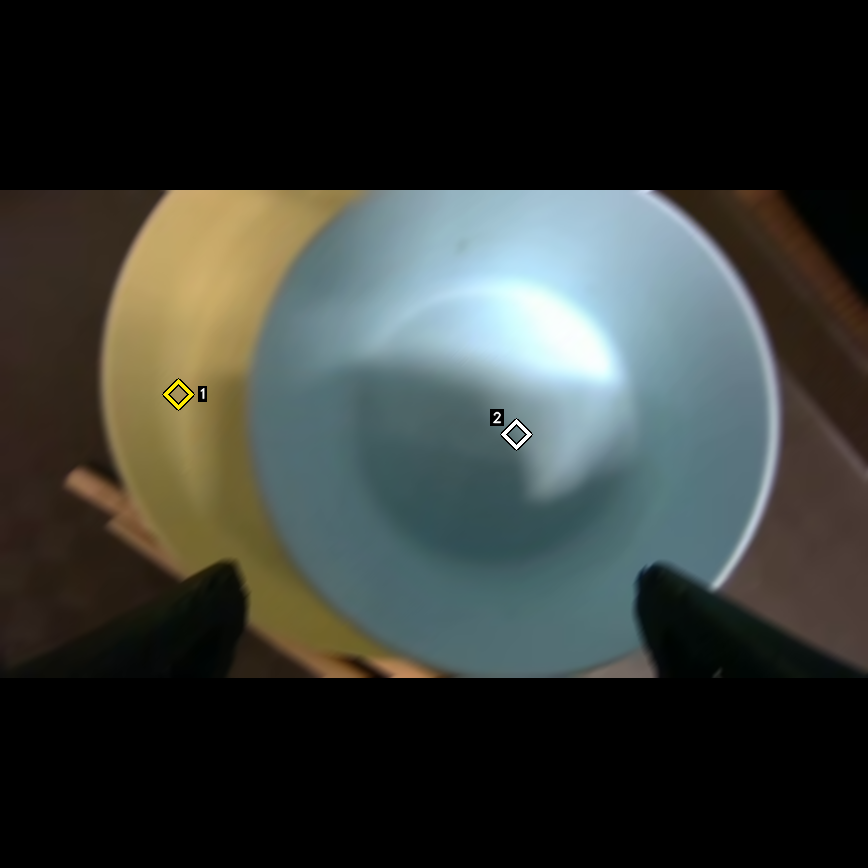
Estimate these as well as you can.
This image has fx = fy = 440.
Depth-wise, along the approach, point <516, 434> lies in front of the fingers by 60 mm.
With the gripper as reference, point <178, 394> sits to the left.
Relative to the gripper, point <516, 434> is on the right.
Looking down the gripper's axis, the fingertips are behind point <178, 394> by 69 mm.
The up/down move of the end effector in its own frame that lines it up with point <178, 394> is 19 mm up.
